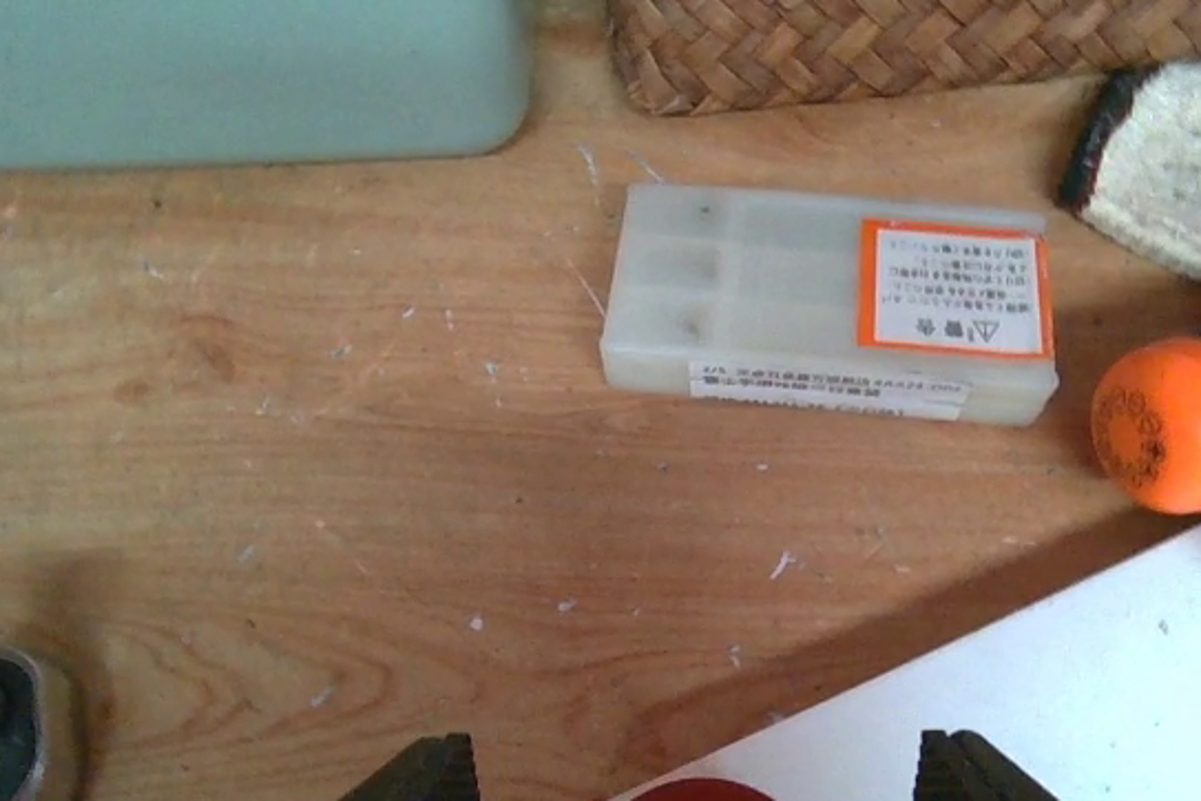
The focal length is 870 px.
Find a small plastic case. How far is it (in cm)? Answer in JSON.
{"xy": [837, 304], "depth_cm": 18.8}
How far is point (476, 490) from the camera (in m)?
0.190
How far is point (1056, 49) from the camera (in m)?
0.217
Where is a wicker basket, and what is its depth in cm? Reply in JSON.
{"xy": [733, 18], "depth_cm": 20.1}
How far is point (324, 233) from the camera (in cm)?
21.9
